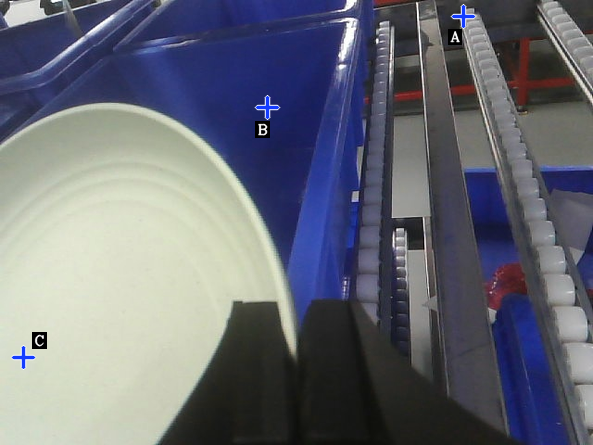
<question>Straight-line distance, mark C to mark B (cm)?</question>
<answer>49.0 cm</answer>
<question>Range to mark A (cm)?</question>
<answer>97.1 cm</answer>
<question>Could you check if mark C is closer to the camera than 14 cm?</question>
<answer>no</answer>
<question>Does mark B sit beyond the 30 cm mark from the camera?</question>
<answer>yes</answer>
